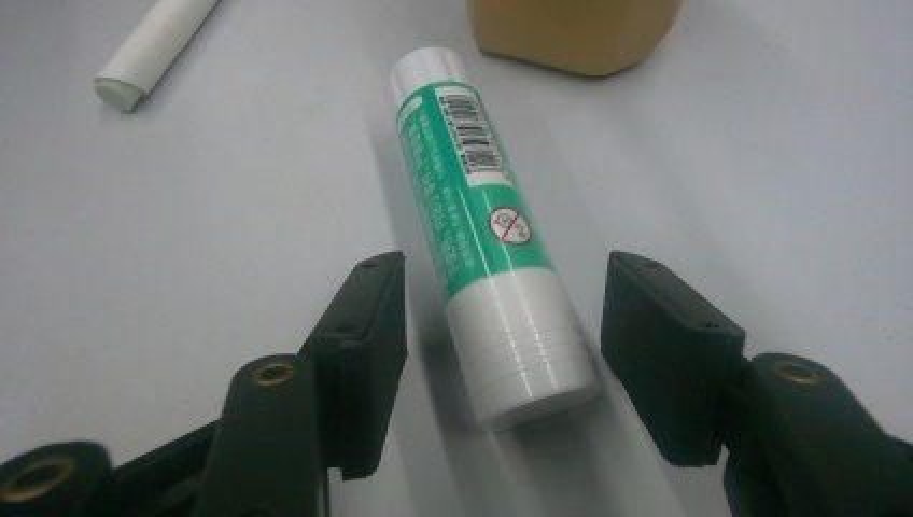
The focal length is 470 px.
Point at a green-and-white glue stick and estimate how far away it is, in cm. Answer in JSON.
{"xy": [485, 216], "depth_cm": 10.1}
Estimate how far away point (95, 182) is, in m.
0.135
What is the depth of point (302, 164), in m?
0.139
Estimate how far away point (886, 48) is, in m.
0.167
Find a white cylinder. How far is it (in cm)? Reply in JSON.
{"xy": [156, 50], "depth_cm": 15.2}
